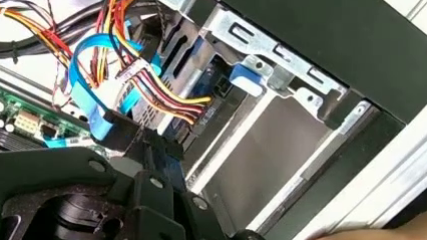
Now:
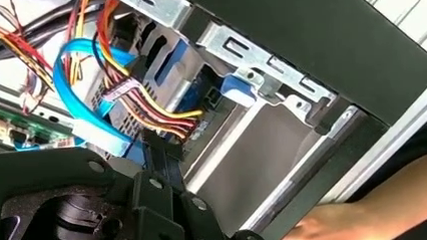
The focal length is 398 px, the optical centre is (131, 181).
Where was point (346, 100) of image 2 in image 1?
[357, 95]
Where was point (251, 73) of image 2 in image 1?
[259, 63]
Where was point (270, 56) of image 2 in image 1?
[276, 44]
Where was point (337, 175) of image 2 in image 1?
[349, 173]
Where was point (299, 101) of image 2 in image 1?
[310, 95]
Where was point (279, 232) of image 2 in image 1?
[289, 230]
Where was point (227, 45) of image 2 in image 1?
[232, 30]
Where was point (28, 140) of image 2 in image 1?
[57, 135]
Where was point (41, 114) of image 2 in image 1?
[72, 113]
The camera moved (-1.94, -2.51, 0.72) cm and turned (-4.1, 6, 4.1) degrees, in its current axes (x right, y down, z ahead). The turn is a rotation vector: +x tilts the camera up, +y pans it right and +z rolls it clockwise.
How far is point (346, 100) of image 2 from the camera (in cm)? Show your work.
Match in image 1: (357, 95)
Lens distortion: small
With the camera's turn undone = (357, 95) rotated by (4.1, -6, -4.1) degrees = (301, 56)
Parallax in x = 301 − 346 = -45 px
Pixels from centre = 301 − 131 = 170 px
Depth = (focal length × move right − pixels from centre × move ahead) ÷ parallax = (398 × (-1.94) − 170 × 0.72) ÷ (-45) = (-772.12 − 122.4) ÷ (-45) = -894.52 ÷ (-45) = 19.9 cm
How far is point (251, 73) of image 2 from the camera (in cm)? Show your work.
Match in image 1: (259, 63)
Lens distortion: small
With the camera's turn undone = (259, 63) rotated by (4.1, -6, -4.1) degrees = (207, 27)
Parallax in y = 27 − 73 = -46 px
Pixels from centre = 27 − 181 = -154 px
Depth = (focal length × move down − pixels from centre × move ahead) ÷ parallax = (398 × (-2.51) − (-154) × 0.72) ÷ (-46) = (-998.98 − (-110.88)) ÷ (-46) = -888.1 ÷ (-46) = 19.3 cm
